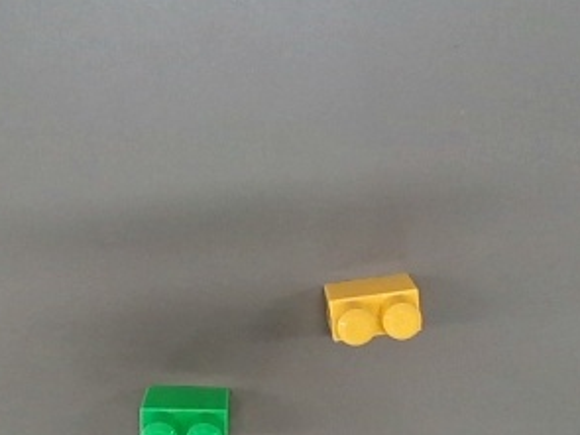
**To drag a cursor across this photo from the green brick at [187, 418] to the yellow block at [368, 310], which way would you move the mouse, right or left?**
right

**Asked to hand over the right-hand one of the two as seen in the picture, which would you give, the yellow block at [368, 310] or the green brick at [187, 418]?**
the yellow block

